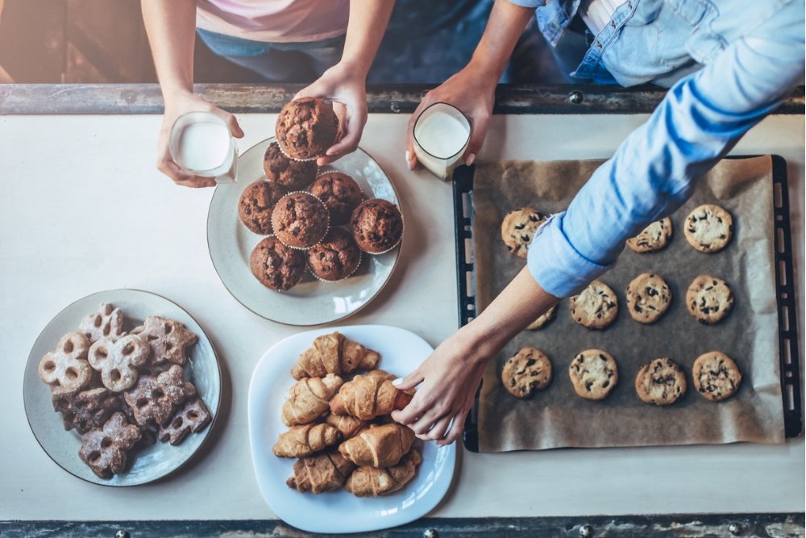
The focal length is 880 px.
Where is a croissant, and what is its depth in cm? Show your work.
Pixel: (334, 357)
Endpoints: (291, 369), (376, 352)
Span in the image = √((376 − 291)² + (369 − 352)²) = 87 px
Real span ≈ 11.1 cm
Distance = focal length × real span ÷ span in the image = 880 × 11.1 ÷ 87 = 112.3 cm
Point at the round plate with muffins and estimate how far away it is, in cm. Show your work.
Pixel: (304, 235)
Endpoints: (207, 235), (400, 235)
Span in the image = 400 − 207 = 193 px
Real span ≈ 24.8 cm
Distance = focal length × real span ÷ span in the image = 880 × 24.8 ÷ 193 = 113.1 cm
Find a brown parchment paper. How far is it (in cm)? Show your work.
Pixel: (633, 335)
Endpoints: (478, 306), (775, 328)
Span in the image = √((775 − 478)² + (328 − 306)²) = 298 px
Real span ≈ 39.2 cm
Distance = focal length × real span ÷ span in the image = 880 × 39.2 ÷ 298 = 115.8 cm
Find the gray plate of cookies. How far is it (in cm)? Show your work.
Pixel: (121, 388)
Endpoints: (45, 451), (198, 325)
Span in the image = √((198 − 45)² + (451 − 325)²) = 198 px
Real span ≈ 25.2 cm
Distance = focal length × real span ÷ span in the image = 880 × 25.2 ÷ 198 = 112.0 cm
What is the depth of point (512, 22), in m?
1.176
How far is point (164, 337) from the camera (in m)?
1.127
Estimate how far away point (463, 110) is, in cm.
116.2
